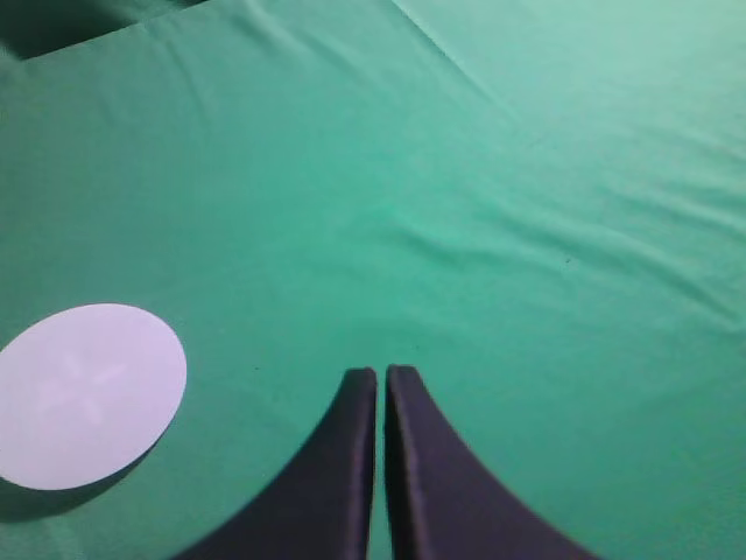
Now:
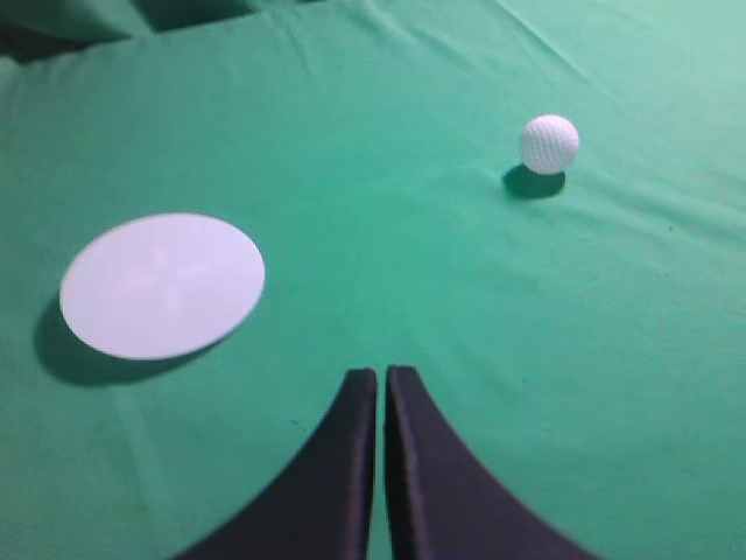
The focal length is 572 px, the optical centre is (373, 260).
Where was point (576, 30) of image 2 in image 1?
[467, 28]
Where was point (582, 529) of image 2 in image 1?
out of view
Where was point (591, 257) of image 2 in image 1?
[500, 302]
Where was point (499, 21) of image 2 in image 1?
[390, 20]
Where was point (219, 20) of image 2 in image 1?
[90, 34]
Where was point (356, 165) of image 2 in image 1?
[263, 216]
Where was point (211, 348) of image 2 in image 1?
[142, 459]
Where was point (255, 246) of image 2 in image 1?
[171, 331]
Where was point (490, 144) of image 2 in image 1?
[395, 177]
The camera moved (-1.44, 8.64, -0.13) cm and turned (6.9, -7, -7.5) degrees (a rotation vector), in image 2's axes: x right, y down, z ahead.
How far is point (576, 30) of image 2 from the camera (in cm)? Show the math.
In image 1: (467, 28)
Lens distortion: small
Corrected for the turn = (467, 28) rotated by (-6.9, 7, 7.5) degrees = (560, 117)
Parallax in y = 117 - 30 = 87 px
Pixels from centre = 117 - 260 = -143 px
Depth = (focal length * move down - pixels from centre * move ahead) / parallax = (572 * 8.64 - (-143) * (-0.13)) / 87 = (4942.08 - 18.59) / 87 = 4923.49 / 87 = 56.6 cm
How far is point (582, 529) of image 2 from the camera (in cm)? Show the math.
In image 1: out of view, so can't triangulate
Depth by eye: about 24.3 cm
